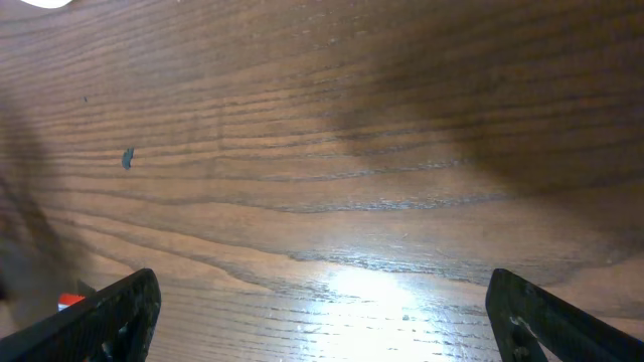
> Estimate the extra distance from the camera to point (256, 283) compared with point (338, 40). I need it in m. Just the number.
0.026
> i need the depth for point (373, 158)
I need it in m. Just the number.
0.159
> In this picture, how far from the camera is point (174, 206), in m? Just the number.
0.212
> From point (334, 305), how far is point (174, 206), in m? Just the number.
0.121
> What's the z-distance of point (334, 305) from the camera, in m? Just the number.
0.171
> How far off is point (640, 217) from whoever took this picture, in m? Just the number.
0.121
